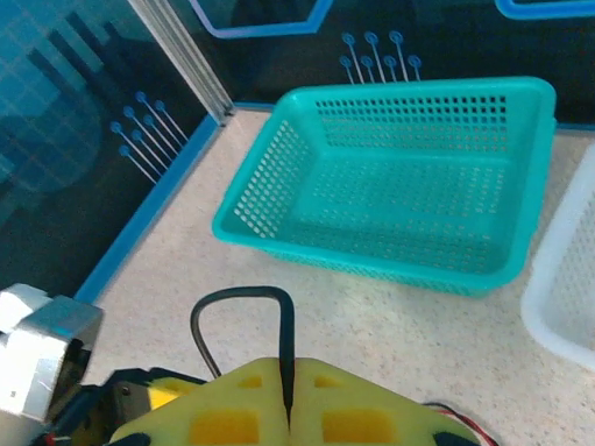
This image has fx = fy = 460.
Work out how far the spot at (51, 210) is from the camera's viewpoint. 70.5 cm
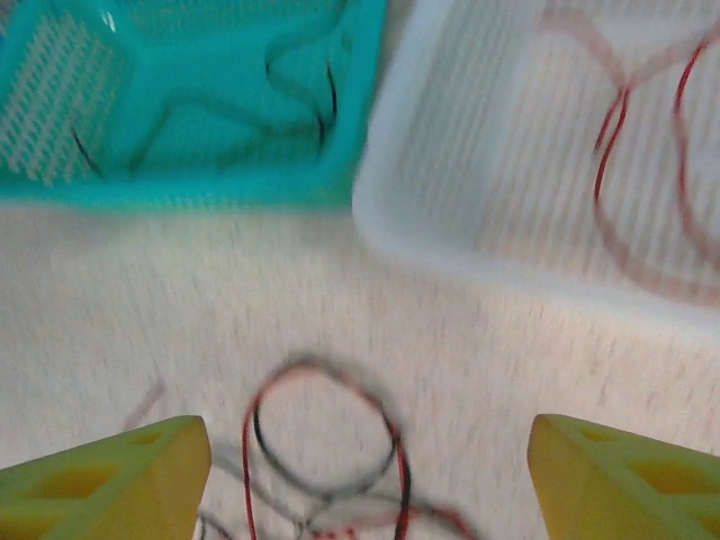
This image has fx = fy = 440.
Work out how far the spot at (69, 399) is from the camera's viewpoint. 37.6 cm
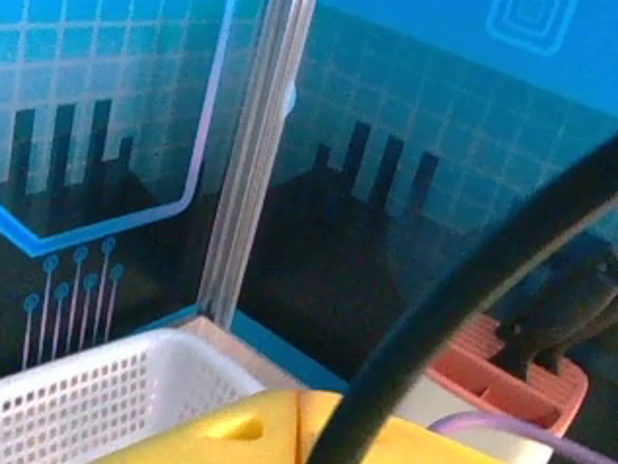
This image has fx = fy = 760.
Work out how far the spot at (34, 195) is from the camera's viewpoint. 69.1 cm
